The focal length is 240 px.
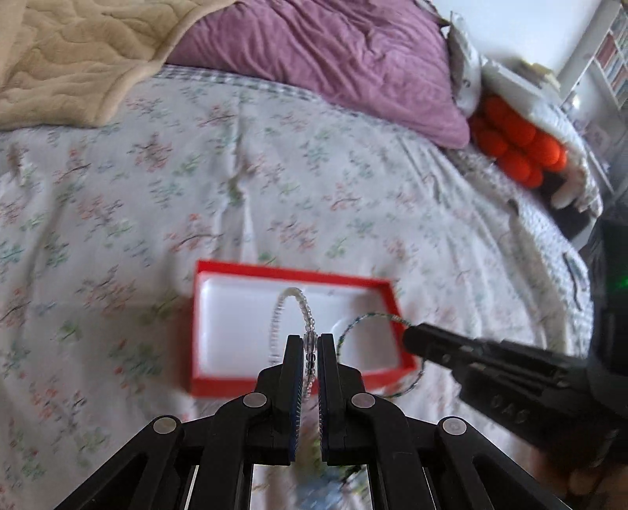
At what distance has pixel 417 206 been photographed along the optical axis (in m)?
0.460

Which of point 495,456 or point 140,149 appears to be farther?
point 140,149

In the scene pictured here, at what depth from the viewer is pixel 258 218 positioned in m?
0.324

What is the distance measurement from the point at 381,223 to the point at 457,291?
153 mm

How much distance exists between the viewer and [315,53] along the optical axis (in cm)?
50.5

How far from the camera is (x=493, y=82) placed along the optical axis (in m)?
0.675

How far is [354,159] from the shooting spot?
0.435 metres

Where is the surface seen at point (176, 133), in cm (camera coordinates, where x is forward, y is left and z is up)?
(32.2, 18.2, 17.2)

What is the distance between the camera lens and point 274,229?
12.80 inches

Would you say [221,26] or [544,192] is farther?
[544,192]

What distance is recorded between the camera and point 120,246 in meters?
0.235

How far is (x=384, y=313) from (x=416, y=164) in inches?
14.02

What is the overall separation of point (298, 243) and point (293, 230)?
0.018 metres

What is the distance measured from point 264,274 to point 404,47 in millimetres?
727

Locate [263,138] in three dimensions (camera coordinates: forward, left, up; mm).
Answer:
(369, 72, 174)

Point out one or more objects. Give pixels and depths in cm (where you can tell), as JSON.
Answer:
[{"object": "green bead bracelet", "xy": [368, 315]}, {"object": "red box", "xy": [220, 329], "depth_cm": 20.3}, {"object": "clear bead bracelet", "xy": [292, 309]}, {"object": "floral bedspread", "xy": [274, 176], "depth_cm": 36.1}]

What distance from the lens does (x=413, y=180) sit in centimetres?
47.6

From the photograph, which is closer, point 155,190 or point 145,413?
point 145,413
